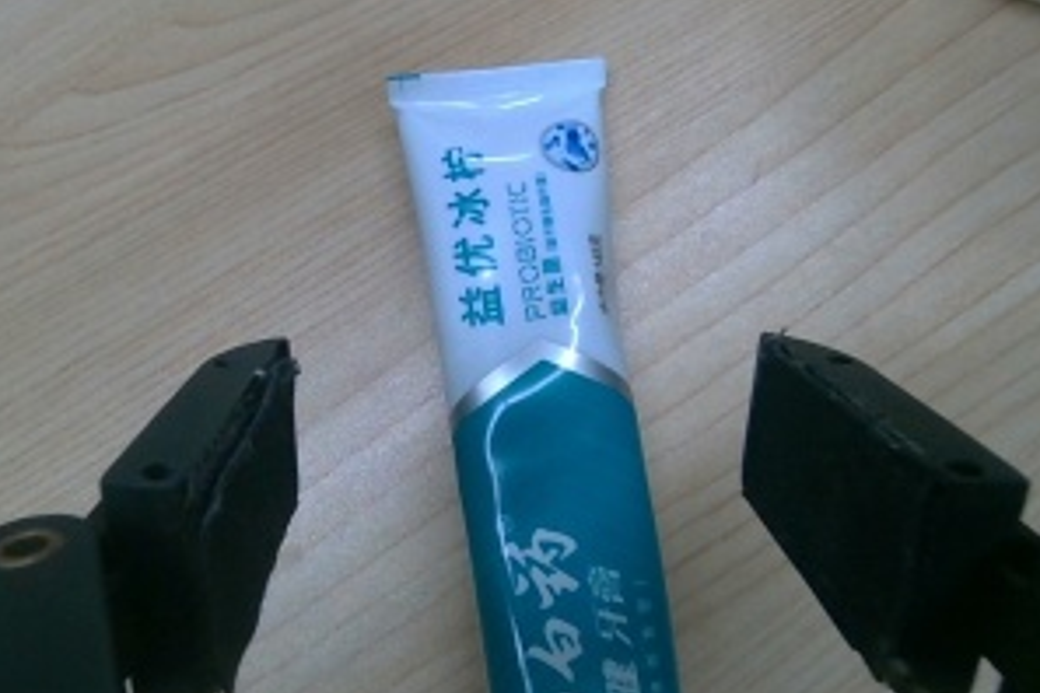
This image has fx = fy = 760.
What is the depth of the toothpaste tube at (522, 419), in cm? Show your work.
Physical size ~ 3.3 cm
Opposite edges: (454, 428), (631, 407)
Size in pixels = sqrt((631 - 454)**2 + (428 - 407)**2) = 178 px
Distance from the camera = focal length * physical size / size in pixels = 760 * 3.3 / 178 = 14.1 cm
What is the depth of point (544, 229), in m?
0.15
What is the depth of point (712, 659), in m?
0.14
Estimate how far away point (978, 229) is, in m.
0.15
